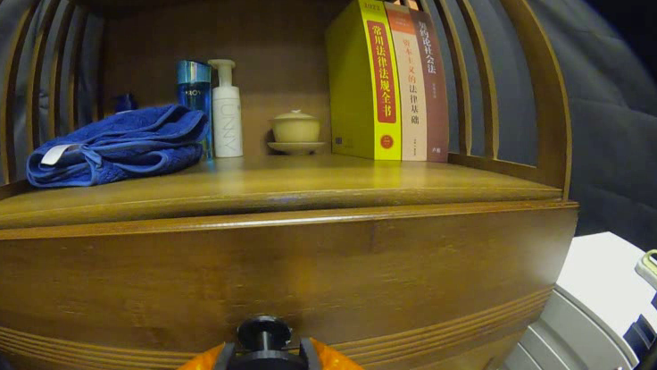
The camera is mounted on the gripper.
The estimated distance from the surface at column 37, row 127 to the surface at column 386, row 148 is 0.486 metres.
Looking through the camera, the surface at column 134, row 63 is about 0.440 metres away.
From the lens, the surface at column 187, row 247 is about 0.120 metres away.
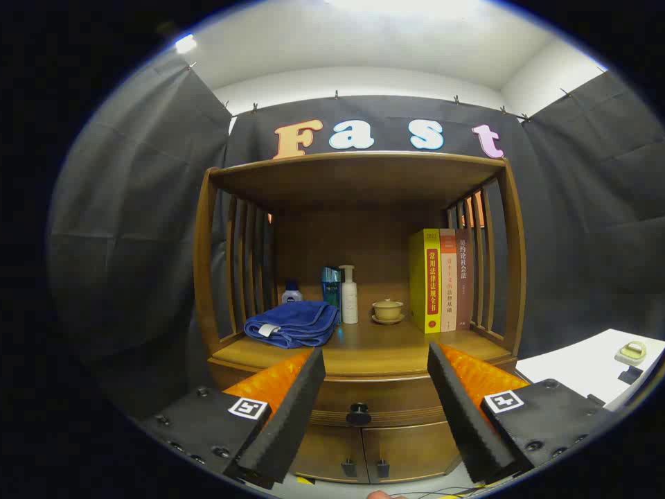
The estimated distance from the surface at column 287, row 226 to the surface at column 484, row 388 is 0.779 metres.
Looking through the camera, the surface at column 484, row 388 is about 0.065 metres away.
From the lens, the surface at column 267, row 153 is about 0.928 metres away.
